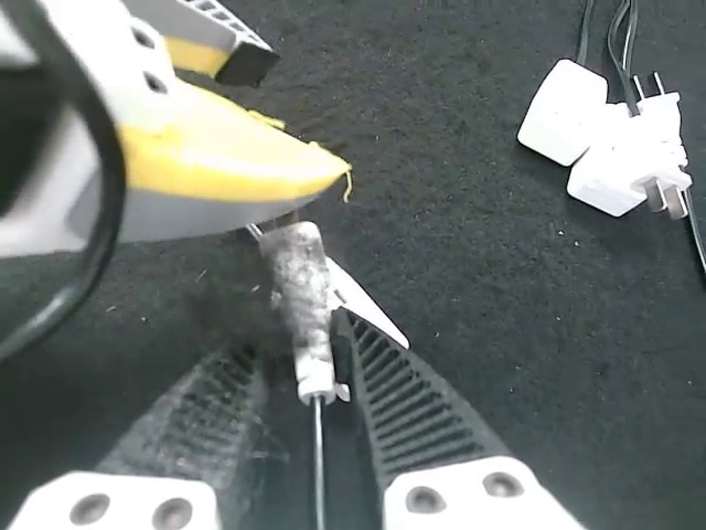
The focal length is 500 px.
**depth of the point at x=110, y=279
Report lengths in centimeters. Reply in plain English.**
The point at x=110, y=279 sits about 19.3 cm away.

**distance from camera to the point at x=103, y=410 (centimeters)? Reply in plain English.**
About 17.7 cm from the camera.

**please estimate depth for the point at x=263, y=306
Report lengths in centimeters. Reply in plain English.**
The depth is 19.8 cm.

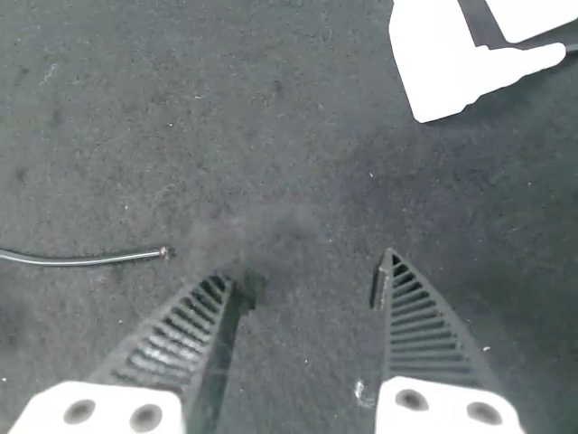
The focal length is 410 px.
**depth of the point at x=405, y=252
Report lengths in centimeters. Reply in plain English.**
The point at x=405, y=252 sits about 17.0 cm away.

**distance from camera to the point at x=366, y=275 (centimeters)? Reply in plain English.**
About 17.3 cm from the camera.

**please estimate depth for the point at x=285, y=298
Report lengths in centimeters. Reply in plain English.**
The depth is 18.1 cm.

